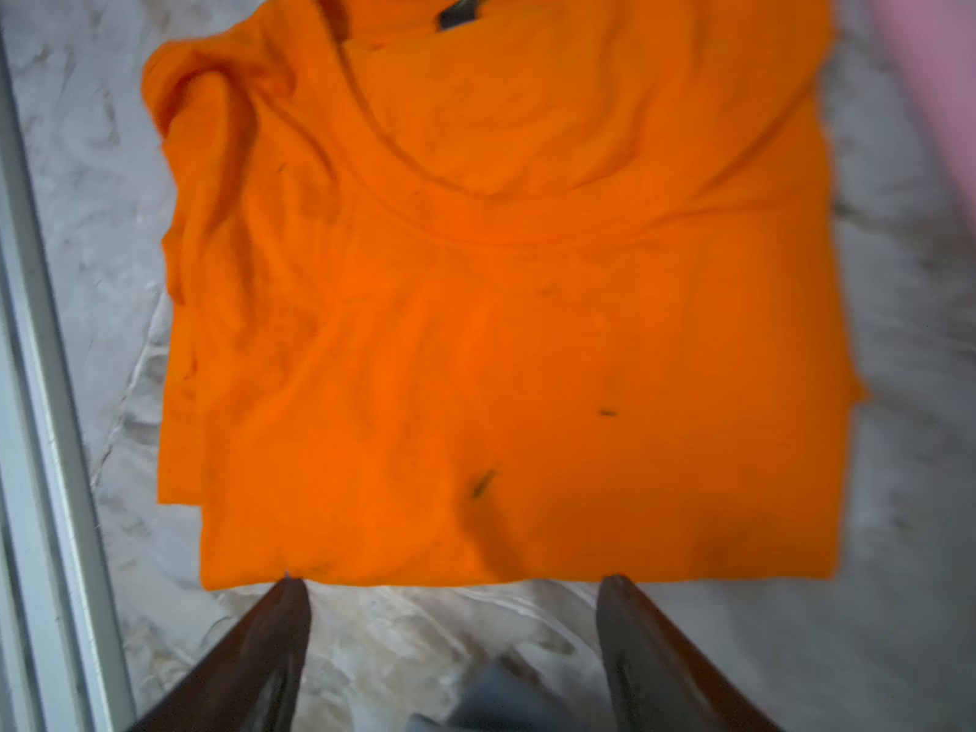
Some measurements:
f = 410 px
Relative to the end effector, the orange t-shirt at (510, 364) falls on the right.
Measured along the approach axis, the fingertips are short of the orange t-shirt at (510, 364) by 7 cm.
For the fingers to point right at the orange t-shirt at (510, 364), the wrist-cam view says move up.
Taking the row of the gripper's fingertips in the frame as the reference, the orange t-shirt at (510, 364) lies above it.
